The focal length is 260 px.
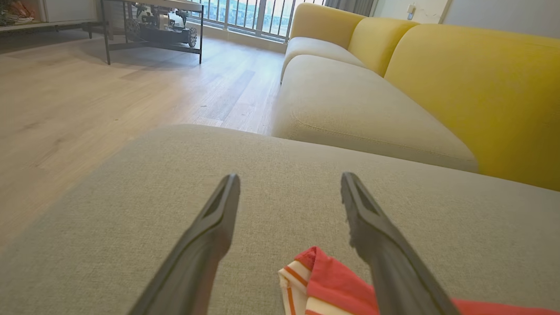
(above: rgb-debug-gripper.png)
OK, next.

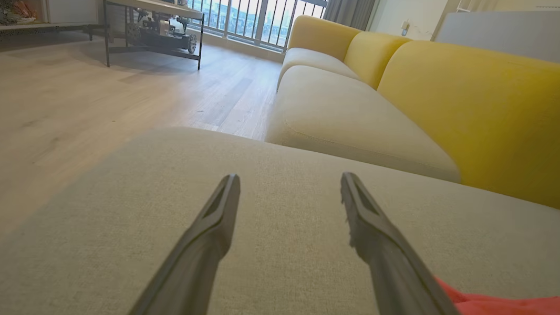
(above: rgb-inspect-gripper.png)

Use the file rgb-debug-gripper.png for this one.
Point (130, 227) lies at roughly 24 centimetres from the camera.
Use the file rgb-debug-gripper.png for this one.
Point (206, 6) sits 369 centimetres from the camera.
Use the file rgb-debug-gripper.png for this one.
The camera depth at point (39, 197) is 74 centimetres.
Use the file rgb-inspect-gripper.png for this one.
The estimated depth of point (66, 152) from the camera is 94 centimetres.
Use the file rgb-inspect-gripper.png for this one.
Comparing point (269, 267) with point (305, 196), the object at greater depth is point (305, 196).
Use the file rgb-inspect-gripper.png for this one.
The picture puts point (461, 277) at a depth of 28 centimetres.
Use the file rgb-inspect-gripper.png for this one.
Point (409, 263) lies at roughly 6 centimetres from the camera.
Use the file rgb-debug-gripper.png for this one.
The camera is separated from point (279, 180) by 34 centimetres.
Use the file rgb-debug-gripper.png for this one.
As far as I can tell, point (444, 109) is 95 centimetres from the camera.
